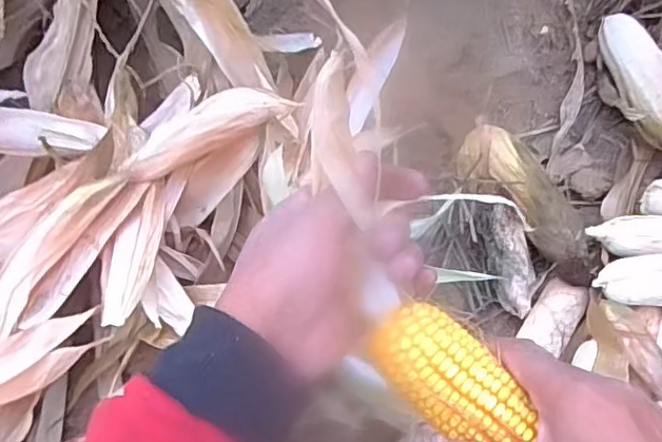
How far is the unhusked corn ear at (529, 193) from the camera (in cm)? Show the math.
Edges: (465, 136), (587, 249)
Physical size ~ 21.2 cm
Size in the image = sqrt((587 - 465)**2 + (249 - 136)**2) = 166 px
Focal length ~ 610 px
Distance = focal length * physical size / size in the image = 610 * 21.2 / 166 = 77.9 cm
